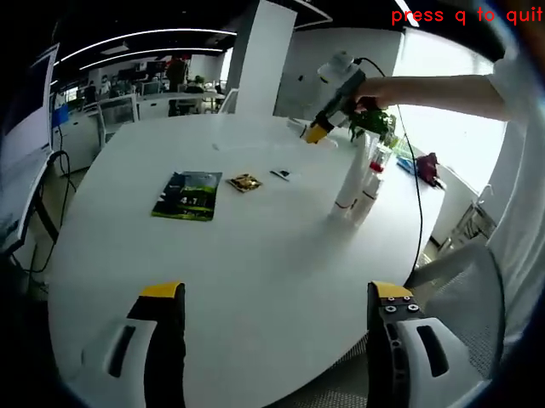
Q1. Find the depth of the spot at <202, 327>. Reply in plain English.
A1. The spot at <202, 327> sits 15.4cm from the camera.

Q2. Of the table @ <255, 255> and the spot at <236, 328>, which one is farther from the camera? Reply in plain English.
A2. Comparing the spot at <236, 328> with the table @ <255, 255>, the object at greater depth is the table @ <255, 255>.

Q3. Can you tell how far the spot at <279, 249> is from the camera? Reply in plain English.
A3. From the viewpoint of this photo, the spot at <279, 249> is 27.3cm away.

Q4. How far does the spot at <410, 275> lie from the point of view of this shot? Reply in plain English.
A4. The z-distance from the camera to the spot at <410, 275> is 26.3cm.

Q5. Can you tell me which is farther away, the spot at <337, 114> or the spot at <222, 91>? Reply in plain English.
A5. Between the spot at <337, 114> and the spot at <222, 91>, the object deeper in the scene is the spot at <222, 91>.

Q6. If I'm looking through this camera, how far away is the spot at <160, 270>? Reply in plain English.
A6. The z-distance from the camera to the spot at <160, 270> is 19.4cm.

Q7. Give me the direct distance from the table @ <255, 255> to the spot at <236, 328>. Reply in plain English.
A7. The estimated distance from the spot at <236, 328> to the table @ <255, 255> is 11.3cm.

